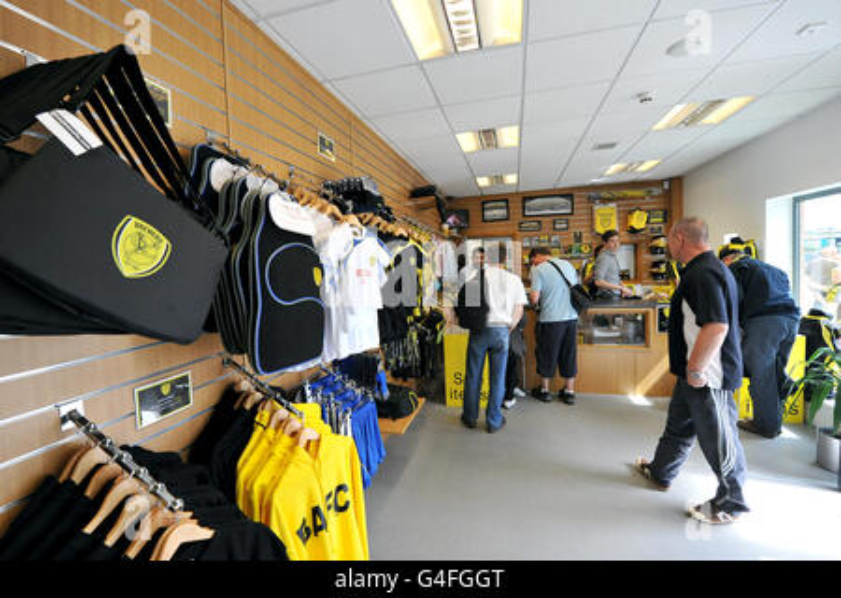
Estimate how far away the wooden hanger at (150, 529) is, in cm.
86.6
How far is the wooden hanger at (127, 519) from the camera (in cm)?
85.3
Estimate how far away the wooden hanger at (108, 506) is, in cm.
87.9
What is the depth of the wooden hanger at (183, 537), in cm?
83.8
